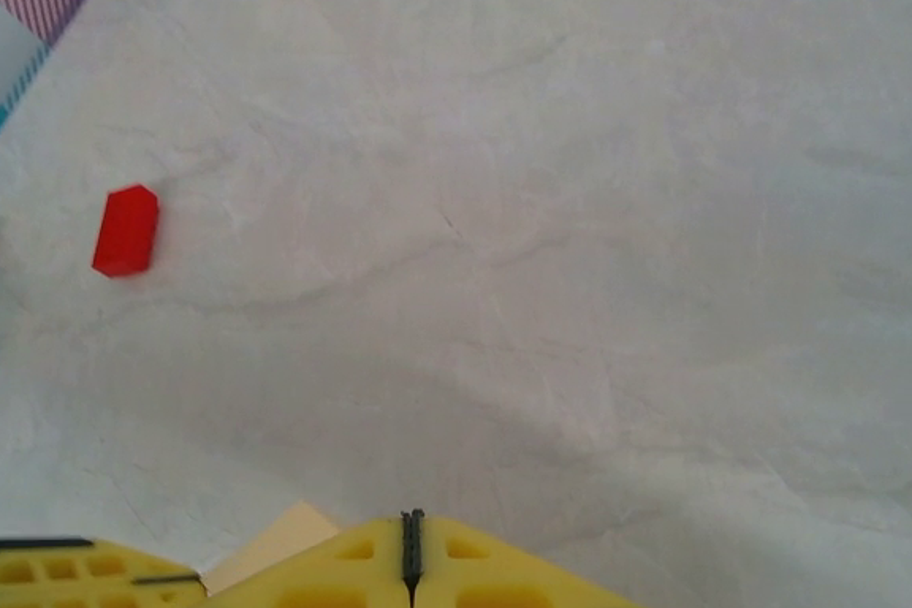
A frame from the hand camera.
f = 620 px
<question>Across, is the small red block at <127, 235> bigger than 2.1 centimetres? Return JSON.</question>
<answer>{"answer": true}</answer>
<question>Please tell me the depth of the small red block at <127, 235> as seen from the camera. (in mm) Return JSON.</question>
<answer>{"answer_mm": 433}</answer>
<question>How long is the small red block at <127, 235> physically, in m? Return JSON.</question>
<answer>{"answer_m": 0.067}</answer>
